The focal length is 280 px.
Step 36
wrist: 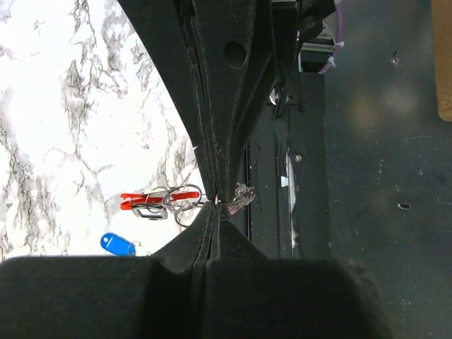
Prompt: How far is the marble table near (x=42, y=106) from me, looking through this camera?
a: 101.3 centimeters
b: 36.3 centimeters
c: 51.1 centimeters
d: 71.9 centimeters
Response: b: 36.3 centimeters

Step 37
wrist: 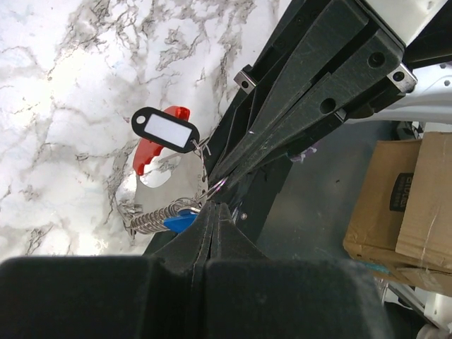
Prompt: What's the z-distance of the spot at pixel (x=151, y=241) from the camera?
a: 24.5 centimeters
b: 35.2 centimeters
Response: b: 35.2 centimeters

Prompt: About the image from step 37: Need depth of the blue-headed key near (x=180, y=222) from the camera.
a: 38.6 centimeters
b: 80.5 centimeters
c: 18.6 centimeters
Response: c: 18.6 centimeters

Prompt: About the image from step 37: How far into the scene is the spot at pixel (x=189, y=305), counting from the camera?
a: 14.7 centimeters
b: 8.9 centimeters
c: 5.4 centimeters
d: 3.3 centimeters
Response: c: 5.4 centimeters

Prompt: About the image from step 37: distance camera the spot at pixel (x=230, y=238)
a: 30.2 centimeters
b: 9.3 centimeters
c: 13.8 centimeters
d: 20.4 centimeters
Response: b: 9.3 centimeters

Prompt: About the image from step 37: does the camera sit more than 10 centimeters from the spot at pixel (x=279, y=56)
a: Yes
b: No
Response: a: Yes

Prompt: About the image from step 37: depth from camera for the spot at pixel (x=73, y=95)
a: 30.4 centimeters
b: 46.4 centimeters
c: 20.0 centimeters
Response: a: 30.4 centimeters

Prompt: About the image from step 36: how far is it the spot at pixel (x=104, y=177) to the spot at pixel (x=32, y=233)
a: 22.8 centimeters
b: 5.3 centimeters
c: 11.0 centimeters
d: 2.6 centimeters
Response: c: 11.0 centimeters

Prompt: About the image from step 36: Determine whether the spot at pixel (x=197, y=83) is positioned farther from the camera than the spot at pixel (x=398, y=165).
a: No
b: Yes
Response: a: No

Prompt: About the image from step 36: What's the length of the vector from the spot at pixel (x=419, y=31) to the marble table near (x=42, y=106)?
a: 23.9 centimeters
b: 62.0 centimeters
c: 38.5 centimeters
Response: b: 62.0 centimeters

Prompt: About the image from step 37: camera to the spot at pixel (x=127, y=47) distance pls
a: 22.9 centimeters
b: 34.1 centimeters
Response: b: 34.1 centimeters

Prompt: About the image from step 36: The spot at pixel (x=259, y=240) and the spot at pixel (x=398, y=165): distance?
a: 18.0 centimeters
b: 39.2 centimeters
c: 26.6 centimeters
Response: c: 26.6 centimeters

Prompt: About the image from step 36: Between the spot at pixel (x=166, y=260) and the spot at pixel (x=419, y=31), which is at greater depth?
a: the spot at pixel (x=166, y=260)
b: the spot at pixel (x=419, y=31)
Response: b: the spot at pixel (x=419, y=31)

